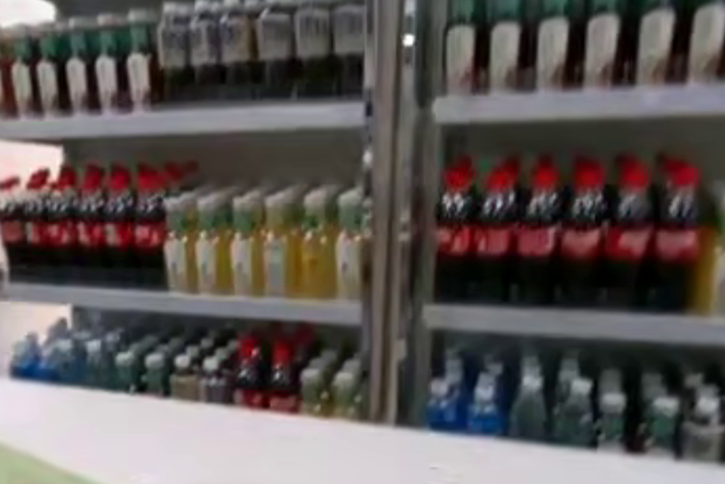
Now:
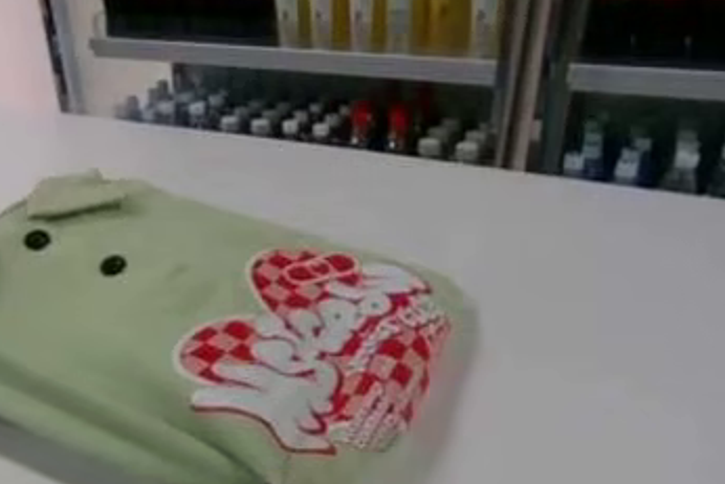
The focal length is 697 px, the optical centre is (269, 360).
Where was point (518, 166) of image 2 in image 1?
[391, 399]
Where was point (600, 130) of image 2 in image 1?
[459, 357]
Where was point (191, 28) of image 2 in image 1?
[88, 276]
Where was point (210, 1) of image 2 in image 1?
[105, 254]
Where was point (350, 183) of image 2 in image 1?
[231, 439]
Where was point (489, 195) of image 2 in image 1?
[353, 447]
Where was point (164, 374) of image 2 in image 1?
out of view
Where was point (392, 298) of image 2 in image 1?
out of view
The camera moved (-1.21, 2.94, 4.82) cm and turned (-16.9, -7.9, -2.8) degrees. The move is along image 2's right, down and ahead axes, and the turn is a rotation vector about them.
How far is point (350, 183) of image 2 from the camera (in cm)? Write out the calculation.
Match in image 1: (231, 439)
Lens distortion: small
Corrected for the turn = (231, 439) rotated by (16.9, 7.9, 2.8) degrees = (329, 232)
Disparity in y = 232 - 183 = 49 px
Pixels from centre = 232 - 360 = -128 px
Depth = (focal length * move down - pixels from centre * move ahead) / disparity = (697 * 2.94 - (-128) * 4.82) / 49 = (2049.18 - (-616.96)) / 49 = 2666.14 / 49 = 54.4 cm
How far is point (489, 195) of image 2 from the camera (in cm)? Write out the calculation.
Match in image 1: (353, 447)
Lens distortion: small
Corrected for the turn = (353, 447) rotated by (16.9, 7.9, 2.8) degrees = (455, 246)
Disparity in y = 246 - 195 = 51 px
Pixels from centre = 246 - 360 = -114 px
Depth = (focal length * move down - pixels from centre * move ahead) / disparity = (697 * 2.94 - (-114) * 4.82) / 51 = (2049.18 - (-549.48)) / 51 = 2598.66 / 51 = 51.0 cm
